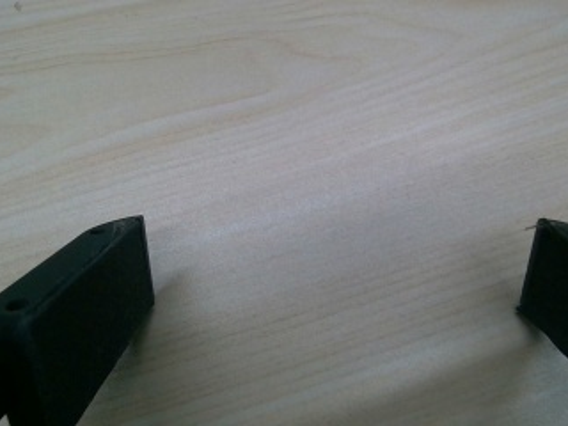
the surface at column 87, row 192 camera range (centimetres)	11.8
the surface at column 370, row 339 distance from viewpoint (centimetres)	9.4
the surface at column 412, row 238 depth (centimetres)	10.4
